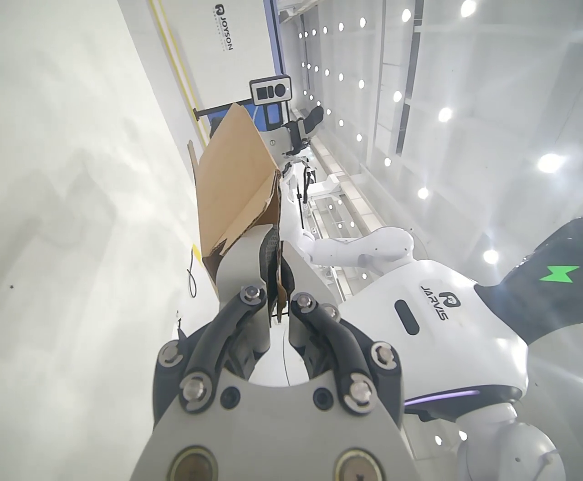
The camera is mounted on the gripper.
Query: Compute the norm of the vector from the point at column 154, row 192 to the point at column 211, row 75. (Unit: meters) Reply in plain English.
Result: The straight-line distance between the point at column 154, row 192 and the point at column 211, row 75 is 2.7 meters.
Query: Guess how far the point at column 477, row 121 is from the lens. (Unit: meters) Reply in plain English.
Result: From the viewpoint of this photo, the point at column 477, row 121 is 3.3 meters away.
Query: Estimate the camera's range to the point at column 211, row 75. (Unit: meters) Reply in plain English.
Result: Seen from the camera, the point at column 211, row 75 lies at a depth of 2.4 meters.
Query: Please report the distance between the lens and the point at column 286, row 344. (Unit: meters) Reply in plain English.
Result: Relative to the camera, the point at column 286, row 344 sits at a depth of 0.5 meters.
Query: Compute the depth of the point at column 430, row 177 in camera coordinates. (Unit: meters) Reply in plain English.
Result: The point at column 430, row 177 appears at a camera distance of 4.4 meters.
